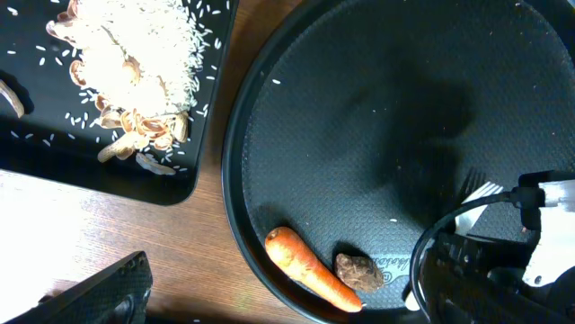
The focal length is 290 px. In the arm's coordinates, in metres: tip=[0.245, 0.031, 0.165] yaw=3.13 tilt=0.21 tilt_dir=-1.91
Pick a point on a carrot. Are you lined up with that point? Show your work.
Carrot: at (290, 253)
Where the gripper would land: (274, 150)
Offset right in the picture ≈ 0.014 m
Offset up in the picture ≈ -0.087 m
Picture right, in the arm's axes = (cos(yaw), sin(yaw)) = (cos(3.13), sin(3.13)) = (-1.000, 0.012)
Picture up, in the arm's axes = (-sin(yaw), cos(yaw)) = (-0.012, -1.000)
Move = offset right · picture right + offset up · picture up = 0.014 · (-1.000, 0.012) + (-0.087) · (-0.012, -1.000) = (-0.013, 0.087) m
Target = tip + move = (0.245, 0.031) + (-0.013, 0.087) = (0.232, 0.118) m
Distance to move = √((-0.013)² + 0.087²) = 0.088 m
Lined up (within 0.02 m)? 0.088 ≥ 0.02, so no
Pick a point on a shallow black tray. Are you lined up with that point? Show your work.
Shallow black tray: at (65, 162)
Where the gripper would land: (274, 150)
Offset right in the picture ≈ -0.175 m
Offset up in the picture ≈ -0.007 m
Picture right, in the arm's axes = (cos(yaw), sin(yaw)) = (cos(3.13), sin(3.13)) = (-1.000, 0.012)
Picture up, in the arm's axes = (-sin(yaw), cos(yaw)) = (-0.012, -1.000)
Move = offset right · picture right + offset up · picture up = -0.175 · (-1.000, 0.012) + (-0.007) · (-0.012, -1.000) = (0.175, 0.005) m
Target = tip + move = (0.245, 0.031) + (0.175, 0.005) = (0.420, 0.036) m
Distance to move = √(0.175² + 0.005²) = 0.175 m
Lined up (within 0.02 m)? 0.175 ≥ 0.02, so no
